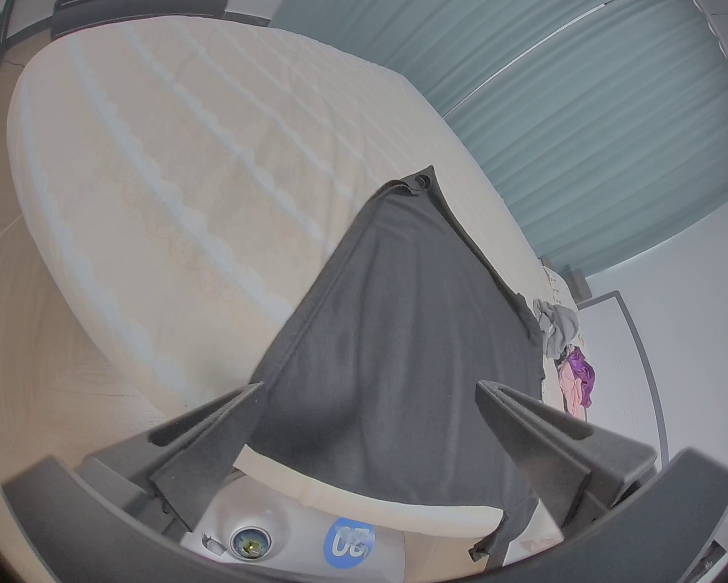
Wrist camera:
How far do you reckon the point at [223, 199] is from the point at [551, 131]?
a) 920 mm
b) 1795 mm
b)
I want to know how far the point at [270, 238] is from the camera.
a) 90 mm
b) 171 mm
b)
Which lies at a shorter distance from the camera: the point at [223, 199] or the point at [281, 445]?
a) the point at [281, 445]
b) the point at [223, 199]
a)
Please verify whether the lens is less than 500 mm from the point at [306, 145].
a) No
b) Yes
b)
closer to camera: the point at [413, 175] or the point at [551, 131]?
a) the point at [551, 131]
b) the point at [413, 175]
b)
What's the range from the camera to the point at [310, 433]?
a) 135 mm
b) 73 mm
a)
